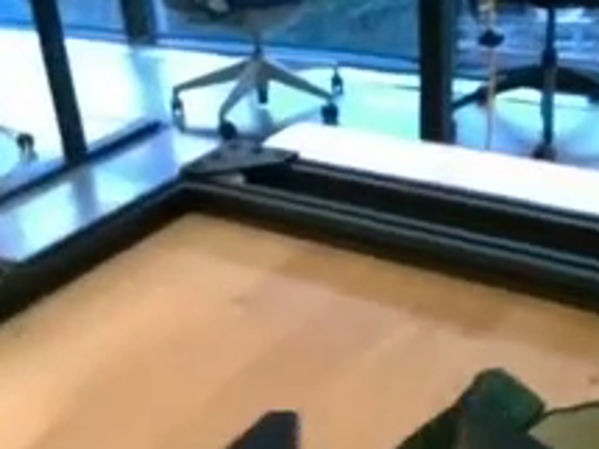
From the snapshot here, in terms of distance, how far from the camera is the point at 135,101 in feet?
11.316

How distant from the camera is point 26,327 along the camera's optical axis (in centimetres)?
49.6

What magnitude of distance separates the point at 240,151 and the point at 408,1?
9.542 feet

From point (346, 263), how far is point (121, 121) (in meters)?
2.860

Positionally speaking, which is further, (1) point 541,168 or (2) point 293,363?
(1) point 541,168

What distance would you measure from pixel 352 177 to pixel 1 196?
2373mm

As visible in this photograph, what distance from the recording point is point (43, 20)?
284.8 cm

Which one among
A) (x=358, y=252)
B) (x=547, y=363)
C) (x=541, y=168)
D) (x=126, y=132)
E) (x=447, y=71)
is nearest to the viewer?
(x=547, y=363)

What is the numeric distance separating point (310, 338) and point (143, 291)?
113mm

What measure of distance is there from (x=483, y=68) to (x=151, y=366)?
2.538m

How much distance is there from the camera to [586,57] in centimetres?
302.2

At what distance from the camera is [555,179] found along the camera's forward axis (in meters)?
0.621

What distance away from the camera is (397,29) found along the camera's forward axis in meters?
3.467

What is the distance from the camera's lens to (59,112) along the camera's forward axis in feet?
9.868

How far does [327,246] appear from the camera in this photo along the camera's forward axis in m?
0.558

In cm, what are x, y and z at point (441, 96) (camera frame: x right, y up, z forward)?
(34.7, 31.0, 224.5)

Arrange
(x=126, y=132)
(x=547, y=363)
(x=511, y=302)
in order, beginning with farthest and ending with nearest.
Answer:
(x=126, y=132) → (x=511, y=302) → (x=547, y=363)

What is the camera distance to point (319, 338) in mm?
467

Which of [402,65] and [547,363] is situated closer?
[547,363]

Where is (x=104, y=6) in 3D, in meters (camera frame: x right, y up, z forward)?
(-0.845, 0.933, 3.975)

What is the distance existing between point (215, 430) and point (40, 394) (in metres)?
0.096

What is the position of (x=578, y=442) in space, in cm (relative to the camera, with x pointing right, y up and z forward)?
(5.1, -4.0, 16.4)

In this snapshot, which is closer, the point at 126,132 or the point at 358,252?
the point at 358,252
